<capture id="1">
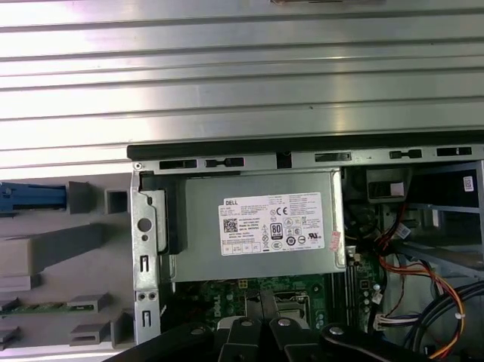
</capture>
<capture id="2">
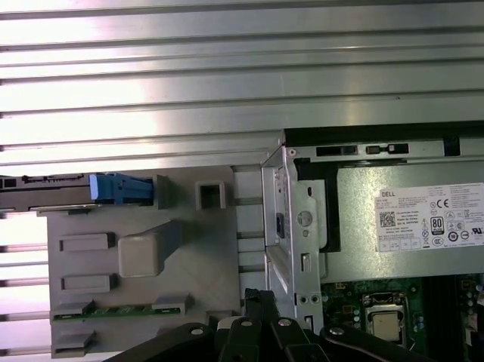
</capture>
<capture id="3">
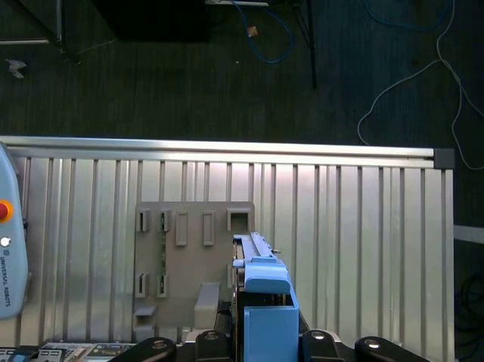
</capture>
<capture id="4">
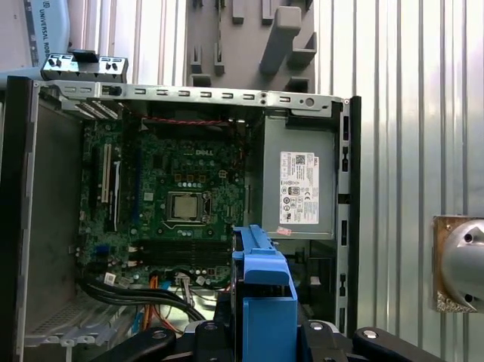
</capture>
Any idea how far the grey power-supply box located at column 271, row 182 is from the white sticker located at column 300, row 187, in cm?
3.2 cm
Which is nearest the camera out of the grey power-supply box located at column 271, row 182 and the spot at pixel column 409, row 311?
The grey power-supply box located at column 271, row 182
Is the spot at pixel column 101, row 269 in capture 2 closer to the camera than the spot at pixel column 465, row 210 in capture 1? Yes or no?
No
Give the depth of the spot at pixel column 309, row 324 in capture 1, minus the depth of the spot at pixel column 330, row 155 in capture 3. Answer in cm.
-18.9 cm
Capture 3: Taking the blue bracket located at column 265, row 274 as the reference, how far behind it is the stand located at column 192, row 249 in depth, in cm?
40.3 cm
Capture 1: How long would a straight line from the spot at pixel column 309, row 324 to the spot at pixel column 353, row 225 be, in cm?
13.0 cm
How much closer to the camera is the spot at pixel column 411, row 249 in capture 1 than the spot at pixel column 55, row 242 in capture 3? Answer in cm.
20.4 cm
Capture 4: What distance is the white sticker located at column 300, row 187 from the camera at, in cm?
32.2 cm
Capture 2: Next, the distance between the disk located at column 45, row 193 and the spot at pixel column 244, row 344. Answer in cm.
17.5 cm
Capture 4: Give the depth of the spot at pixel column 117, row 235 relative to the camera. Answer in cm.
44.0 cm
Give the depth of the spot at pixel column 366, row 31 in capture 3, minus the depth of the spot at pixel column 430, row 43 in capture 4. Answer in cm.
90.2 cm
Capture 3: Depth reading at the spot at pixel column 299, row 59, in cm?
139.4 cm
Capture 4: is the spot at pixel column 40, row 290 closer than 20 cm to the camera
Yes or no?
No
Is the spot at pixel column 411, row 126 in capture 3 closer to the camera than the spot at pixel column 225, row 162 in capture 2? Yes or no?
No
